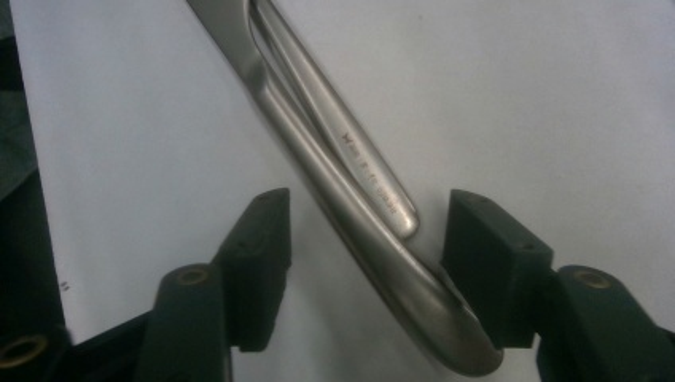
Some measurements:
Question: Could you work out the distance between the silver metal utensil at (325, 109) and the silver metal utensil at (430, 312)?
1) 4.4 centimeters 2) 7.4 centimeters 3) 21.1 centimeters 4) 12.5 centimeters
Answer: 2

